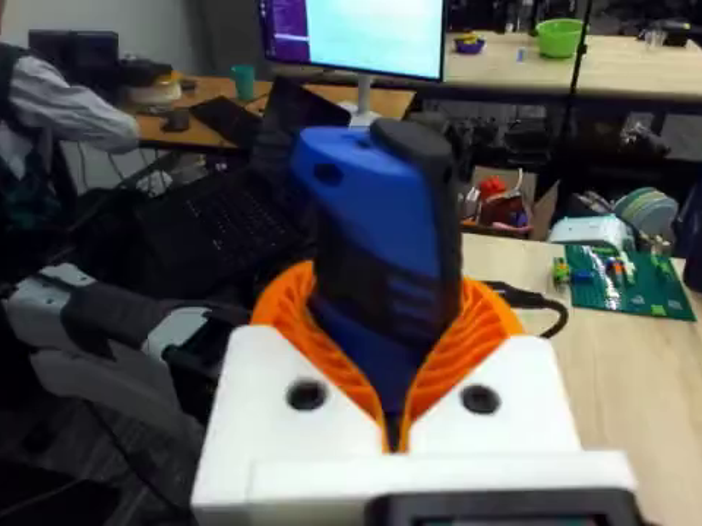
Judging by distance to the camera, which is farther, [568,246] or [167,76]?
[167,76]

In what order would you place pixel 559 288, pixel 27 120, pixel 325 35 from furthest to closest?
pixel 325 35
pixel 27 120
pixel 559 288

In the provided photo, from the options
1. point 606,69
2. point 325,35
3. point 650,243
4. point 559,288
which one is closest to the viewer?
point 559,288

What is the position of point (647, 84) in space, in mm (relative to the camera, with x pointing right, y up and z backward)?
(992, 601, -1736)

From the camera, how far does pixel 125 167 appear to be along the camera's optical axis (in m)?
2.039

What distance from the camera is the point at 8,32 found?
1.587 m

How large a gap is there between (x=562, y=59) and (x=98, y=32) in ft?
5.106

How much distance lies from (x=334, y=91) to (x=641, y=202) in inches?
36.49

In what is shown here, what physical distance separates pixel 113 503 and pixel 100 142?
0.817m

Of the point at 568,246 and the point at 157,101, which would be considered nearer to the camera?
the point at 568,246

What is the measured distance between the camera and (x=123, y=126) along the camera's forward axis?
1.204 meters

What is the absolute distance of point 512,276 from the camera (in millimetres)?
778

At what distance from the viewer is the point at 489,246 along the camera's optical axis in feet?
2.769

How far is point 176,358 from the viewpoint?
39.6 centimetres

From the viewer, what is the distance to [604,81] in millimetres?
1767

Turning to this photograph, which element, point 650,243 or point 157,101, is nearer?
point 650,243

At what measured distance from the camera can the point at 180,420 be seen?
432mm

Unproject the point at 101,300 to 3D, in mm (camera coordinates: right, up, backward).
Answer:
(-200, -30, -441)

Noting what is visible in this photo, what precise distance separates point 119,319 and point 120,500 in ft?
3.380

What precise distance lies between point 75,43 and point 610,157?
1815 millimetres

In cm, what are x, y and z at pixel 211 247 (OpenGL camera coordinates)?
(-20.9, 2.3, -81.4)

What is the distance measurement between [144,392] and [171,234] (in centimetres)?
45.2

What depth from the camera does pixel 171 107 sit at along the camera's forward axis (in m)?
1.422
